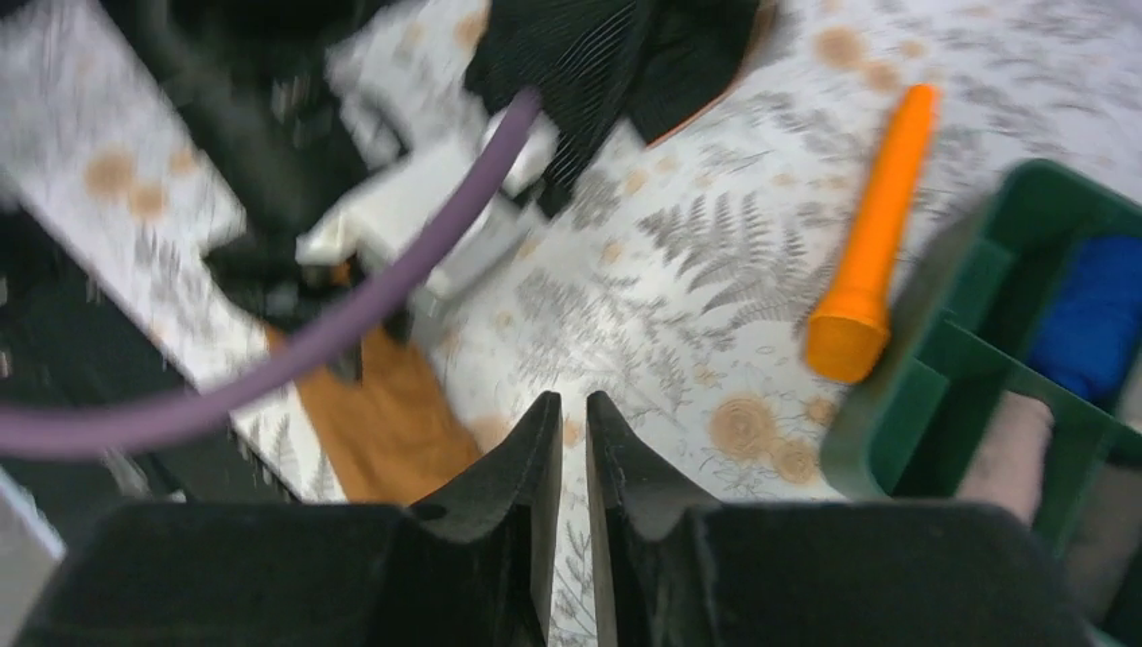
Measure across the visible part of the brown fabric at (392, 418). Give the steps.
True size: about 7.8 cm
Opposite edges: (328, 455), (441, 390)
Apparent size = sqrt((441 - 328)^2 + (455 - 390)^2) = 130 px
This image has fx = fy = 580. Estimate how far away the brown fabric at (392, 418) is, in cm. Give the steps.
Depth = focal length * true size / apparent size = 580 * 7.8 / 130 = 34.8 cm
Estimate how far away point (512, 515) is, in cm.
7.6
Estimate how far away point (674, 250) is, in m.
0.42
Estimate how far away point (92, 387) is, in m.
0.40
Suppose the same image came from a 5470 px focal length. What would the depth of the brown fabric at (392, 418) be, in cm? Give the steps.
Depth = focal length * true size / apparent size = 5470 * 7.8 / 130 = 328.2 cm
